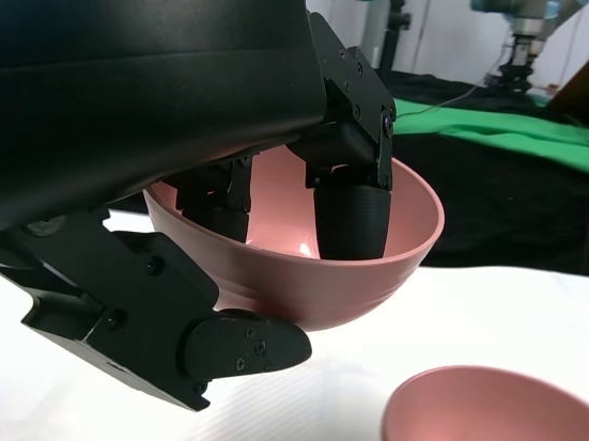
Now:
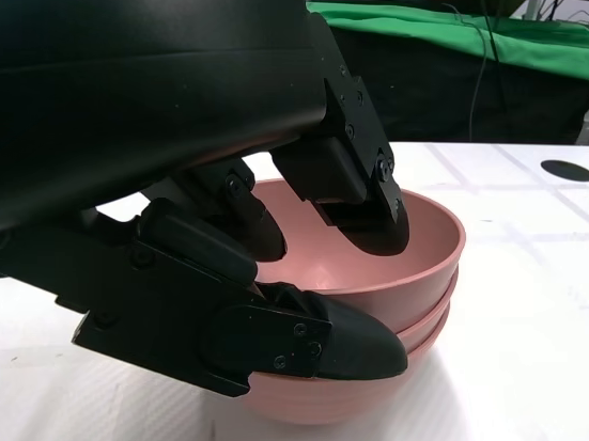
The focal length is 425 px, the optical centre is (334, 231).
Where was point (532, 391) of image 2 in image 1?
out of view
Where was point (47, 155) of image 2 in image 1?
on the gripper
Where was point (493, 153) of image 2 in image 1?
out of view
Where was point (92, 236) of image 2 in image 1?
on the gripper
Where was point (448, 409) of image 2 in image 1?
out of view
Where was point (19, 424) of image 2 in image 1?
out of view
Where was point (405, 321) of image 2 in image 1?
out of view
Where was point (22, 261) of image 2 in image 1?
on the gripper
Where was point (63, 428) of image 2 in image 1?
out of view
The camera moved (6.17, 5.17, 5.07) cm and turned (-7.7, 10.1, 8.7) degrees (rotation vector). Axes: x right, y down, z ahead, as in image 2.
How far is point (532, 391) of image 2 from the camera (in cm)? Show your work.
Same point in image 1: out of view, so can't triangulate
Depth ≈ 21.3 cm
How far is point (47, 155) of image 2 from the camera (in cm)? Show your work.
Same point in image 1: it moves with the camera, so can't triangulate
Depth ≈ 5.3 cm
